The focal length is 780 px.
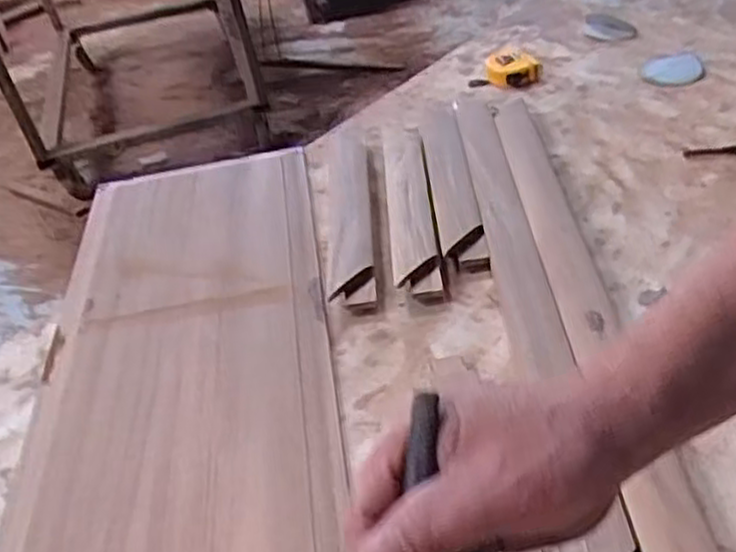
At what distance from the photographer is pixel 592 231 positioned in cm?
80.2

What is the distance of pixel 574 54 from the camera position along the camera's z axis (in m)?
1.169

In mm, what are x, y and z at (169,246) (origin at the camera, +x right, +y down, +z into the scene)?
(-215, -33, 879)

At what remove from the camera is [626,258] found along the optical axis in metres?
0.765

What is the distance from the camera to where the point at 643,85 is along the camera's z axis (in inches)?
41.56

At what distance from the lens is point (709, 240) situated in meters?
0.732

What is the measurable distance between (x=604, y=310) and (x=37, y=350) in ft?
1.769

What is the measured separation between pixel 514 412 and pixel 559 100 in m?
0.850

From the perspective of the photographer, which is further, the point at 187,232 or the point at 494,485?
the point at 187,232

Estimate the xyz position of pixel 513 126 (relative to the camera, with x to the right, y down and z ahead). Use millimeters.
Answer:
(187, -191, 979)

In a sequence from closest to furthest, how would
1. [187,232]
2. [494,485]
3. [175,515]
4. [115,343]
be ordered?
[494,485] → [175,515] → [115,343] → [187,232]

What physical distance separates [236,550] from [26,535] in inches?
6.86

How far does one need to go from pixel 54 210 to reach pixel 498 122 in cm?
175.7

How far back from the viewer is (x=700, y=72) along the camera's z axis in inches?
41.28

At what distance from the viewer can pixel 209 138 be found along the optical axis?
8.200ft

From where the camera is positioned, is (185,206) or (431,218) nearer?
(431,218)

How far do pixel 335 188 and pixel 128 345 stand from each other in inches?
12.09

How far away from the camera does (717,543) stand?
50.9 centimetres

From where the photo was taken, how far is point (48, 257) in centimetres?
221.5

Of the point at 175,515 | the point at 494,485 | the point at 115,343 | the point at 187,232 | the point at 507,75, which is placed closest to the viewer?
the point at 494,485

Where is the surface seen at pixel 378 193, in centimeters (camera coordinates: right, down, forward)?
(1.5, -10.1, 95.7)

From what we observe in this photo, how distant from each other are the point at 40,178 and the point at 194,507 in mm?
2088

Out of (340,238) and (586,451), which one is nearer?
(586,451)
